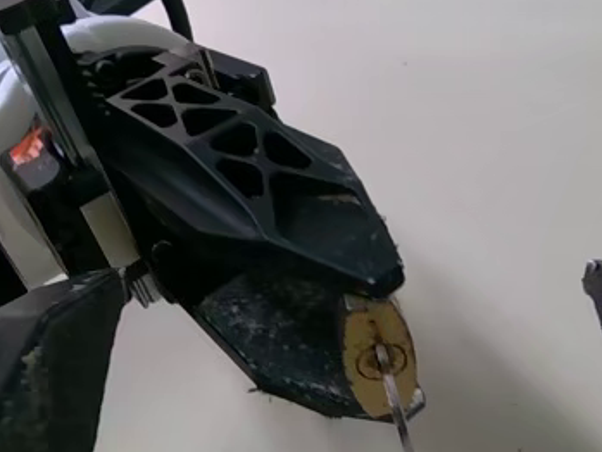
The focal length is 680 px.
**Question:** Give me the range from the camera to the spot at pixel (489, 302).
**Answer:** about 24.7 cm

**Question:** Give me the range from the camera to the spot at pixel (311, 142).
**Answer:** about 11.3 cm

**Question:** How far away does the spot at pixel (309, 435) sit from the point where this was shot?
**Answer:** about 24.5 cm

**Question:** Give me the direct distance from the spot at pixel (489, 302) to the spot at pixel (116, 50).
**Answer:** about 15.9 cm

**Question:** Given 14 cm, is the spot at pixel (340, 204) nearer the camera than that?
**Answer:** yes

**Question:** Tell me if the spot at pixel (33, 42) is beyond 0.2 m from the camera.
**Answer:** no

